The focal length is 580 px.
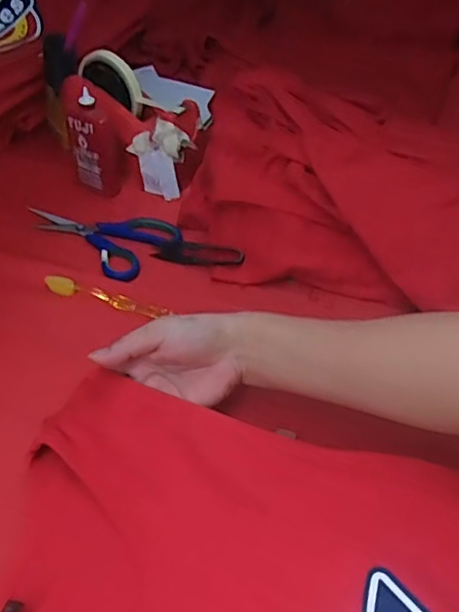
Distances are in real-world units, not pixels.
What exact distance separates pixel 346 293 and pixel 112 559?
336mm

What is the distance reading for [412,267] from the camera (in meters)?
0.569

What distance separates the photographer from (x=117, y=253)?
0.610 meters

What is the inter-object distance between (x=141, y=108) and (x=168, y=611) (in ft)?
1.781

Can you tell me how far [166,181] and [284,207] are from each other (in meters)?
0.164

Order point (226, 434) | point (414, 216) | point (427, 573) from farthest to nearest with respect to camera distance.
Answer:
point (414, 216), point (226, 434), point (427, 573)

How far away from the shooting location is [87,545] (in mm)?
394

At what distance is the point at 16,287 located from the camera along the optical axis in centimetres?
57.5

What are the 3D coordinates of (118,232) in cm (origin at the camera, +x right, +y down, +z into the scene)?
(-12.2, -8.0, 63.5)

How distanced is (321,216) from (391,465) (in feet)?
0.876

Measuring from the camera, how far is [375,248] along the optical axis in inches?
22.88

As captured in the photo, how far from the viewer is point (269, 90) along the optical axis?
653 mm

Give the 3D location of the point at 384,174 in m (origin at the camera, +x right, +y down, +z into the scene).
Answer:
(0.154, -0.130, 0.586)

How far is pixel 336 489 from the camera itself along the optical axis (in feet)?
1.365

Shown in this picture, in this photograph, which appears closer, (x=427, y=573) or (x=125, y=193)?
(x=427, y=573)

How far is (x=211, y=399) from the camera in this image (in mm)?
450

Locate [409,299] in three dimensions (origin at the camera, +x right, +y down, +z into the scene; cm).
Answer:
(17.5, -0.6, 56.8)

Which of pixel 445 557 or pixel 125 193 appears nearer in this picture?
pixel 445 557

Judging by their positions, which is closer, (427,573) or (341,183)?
(427,573)

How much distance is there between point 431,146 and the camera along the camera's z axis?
2.030ft

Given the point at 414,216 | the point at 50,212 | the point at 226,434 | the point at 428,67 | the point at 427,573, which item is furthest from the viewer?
the point at 428,67

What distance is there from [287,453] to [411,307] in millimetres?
220

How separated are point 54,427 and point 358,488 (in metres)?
0.234
